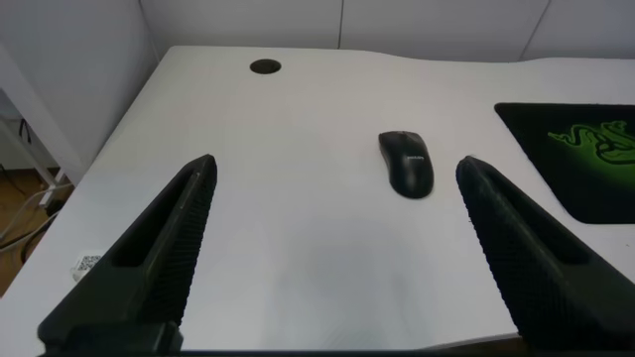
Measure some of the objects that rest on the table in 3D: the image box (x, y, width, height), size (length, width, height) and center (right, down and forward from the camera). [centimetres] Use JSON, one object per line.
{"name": "black computer mouse", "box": [379, 131, 55, 67], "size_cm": [9.3, 4.8, 3.4], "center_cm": [11.3, -1.9, 41.2]}

